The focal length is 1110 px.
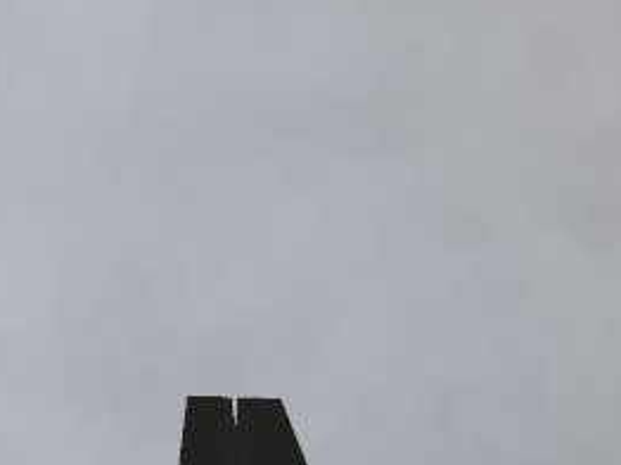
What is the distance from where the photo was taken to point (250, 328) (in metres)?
0.295

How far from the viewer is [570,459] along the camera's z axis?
322mm

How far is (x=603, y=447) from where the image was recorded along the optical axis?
32.3 centimetres

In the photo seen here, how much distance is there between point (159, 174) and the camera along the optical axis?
0.279m

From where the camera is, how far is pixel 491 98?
28.8 centimetres
